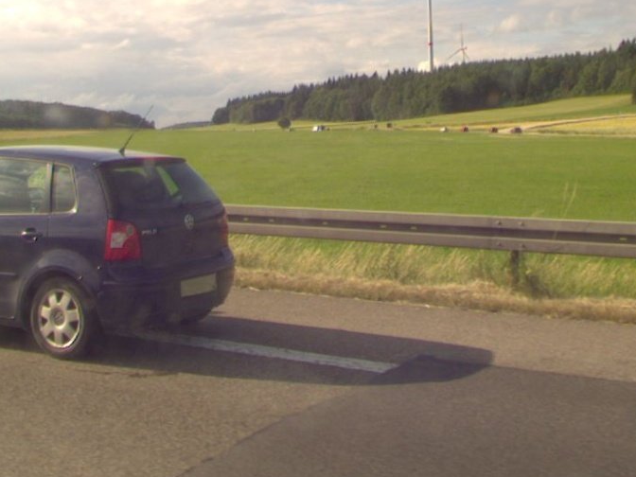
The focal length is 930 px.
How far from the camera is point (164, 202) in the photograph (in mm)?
7245

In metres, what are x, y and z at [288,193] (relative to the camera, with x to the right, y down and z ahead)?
(-1.64, -2.29, 49.29)

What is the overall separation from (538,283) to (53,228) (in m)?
4.61

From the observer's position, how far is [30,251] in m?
6.49

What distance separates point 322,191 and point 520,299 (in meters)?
42.6

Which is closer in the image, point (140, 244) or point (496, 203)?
point (140, 244)

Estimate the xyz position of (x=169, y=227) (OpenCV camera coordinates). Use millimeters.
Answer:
(-1044, -79, 6514)

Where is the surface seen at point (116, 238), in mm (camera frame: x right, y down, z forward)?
(-1367, -2, 6264)

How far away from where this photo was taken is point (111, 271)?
6247 mm

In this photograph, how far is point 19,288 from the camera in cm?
650

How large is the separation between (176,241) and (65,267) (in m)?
0.78

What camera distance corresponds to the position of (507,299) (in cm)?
868

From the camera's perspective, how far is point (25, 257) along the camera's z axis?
652cm

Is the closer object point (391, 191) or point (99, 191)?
point (99, 191)

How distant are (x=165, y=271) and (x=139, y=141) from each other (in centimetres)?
107

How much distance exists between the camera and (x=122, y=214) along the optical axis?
6.25 meters

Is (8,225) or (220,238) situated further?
(220,238)

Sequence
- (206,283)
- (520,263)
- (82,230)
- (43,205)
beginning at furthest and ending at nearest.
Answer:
(520,263) → (43,205) → (206,283) → (82,230)

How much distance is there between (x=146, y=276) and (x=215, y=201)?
110cm

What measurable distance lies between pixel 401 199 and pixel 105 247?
124ft

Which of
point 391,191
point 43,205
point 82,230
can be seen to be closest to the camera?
point 82,230

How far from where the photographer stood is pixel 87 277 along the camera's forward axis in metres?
6.29

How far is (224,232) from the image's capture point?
7.01m
